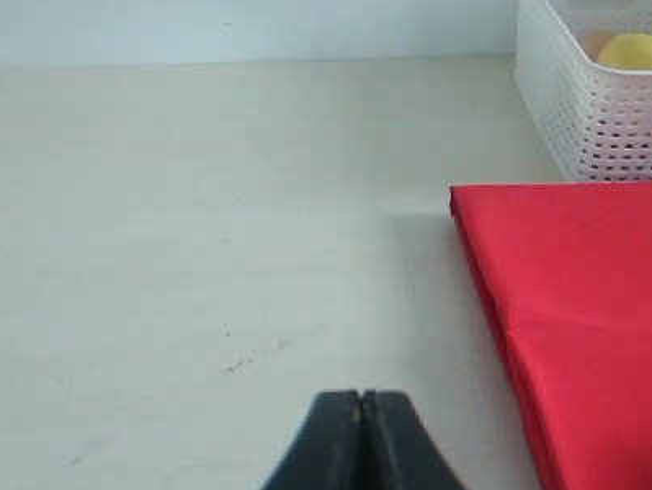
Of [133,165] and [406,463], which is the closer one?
[406,463]

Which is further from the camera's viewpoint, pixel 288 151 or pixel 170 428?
pixel 288 151

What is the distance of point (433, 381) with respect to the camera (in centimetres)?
37.2

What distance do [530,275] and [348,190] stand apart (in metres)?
0.148

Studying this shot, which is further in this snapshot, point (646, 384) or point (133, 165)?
point (133, 165)

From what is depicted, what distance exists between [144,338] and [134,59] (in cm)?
34.3

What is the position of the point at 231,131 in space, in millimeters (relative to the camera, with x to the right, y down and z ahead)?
(-68, -81, 577)

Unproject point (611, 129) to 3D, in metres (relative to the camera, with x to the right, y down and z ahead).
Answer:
(0.166, -0.067, 0.462)

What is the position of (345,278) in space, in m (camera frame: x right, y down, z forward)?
(0.011, 0.018, 0.437)

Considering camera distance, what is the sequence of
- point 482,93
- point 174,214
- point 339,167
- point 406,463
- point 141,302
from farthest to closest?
point 482,93
point 339,167
point 174,214
point 141,302
point 406,463

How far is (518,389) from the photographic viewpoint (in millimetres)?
353

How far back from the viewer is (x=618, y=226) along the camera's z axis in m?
0.441

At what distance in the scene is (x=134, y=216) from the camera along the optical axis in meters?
0.488

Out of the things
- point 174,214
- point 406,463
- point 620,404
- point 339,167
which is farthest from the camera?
point 339,167

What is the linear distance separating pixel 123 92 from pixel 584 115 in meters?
0.351

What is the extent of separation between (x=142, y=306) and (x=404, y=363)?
0.139m

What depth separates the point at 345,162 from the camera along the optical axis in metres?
0.541

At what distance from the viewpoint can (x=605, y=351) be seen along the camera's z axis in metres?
0.366

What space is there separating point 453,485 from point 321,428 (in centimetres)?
2.0

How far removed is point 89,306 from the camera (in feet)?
1.380

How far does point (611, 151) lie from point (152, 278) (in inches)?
10.85

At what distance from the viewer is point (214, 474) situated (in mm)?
332

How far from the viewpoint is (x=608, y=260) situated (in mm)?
420
